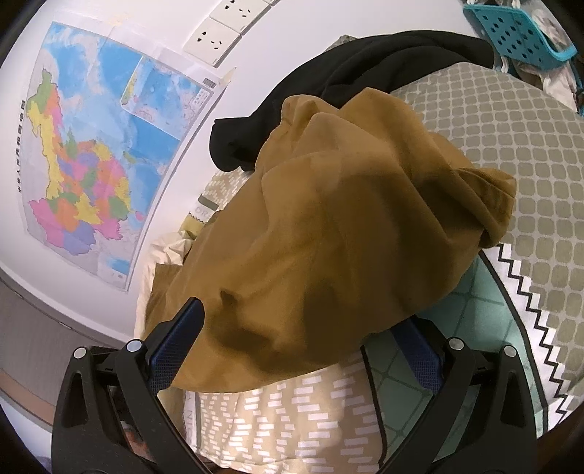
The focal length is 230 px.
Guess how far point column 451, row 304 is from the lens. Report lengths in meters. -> Around 0.093 m.
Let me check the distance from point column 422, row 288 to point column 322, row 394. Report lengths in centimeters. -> Around 10.2 cm.
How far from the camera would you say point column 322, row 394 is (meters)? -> Around 0.126 m.
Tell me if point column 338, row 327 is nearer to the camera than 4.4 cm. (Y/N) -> N.
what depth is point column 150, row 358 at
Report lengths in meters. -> Around 0.061 m.
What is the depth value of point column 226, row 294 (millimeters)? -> Around 118 mm.
